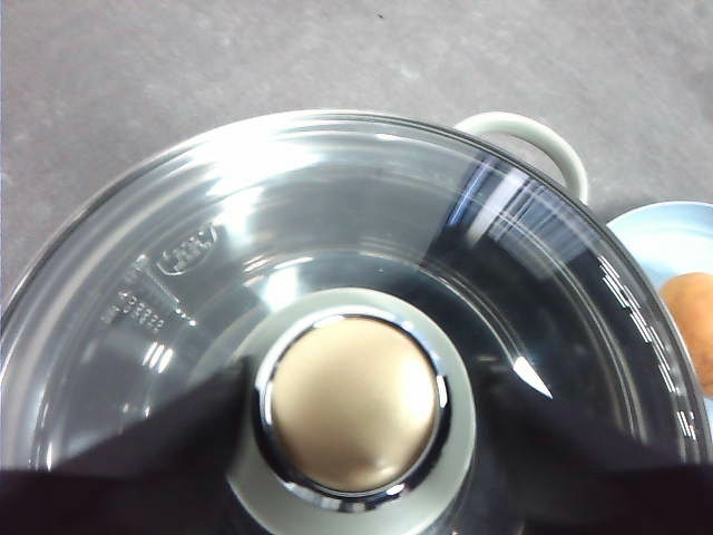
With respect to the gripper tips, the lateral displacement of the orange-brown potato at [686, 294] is 18 centimetres to the right.
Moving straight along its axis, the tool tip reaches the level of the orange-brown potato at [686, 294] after 15 centimetres.
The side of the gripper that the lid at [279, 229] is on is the left.
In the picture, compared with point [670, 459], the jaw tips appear higher.
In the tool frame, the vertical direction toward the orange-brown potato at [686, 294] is down.
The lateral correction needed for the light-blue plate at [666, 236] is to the right.
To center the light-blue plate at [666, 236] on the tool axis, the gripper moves 21 centimetres to the right and 3 centimetres down.
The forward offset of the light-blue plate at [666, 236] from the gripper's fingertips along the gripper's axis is 22 centimetres.
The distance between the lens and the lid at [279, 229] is 22 centimetres.
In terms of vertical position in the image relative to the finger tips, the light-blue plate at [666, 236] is further up.
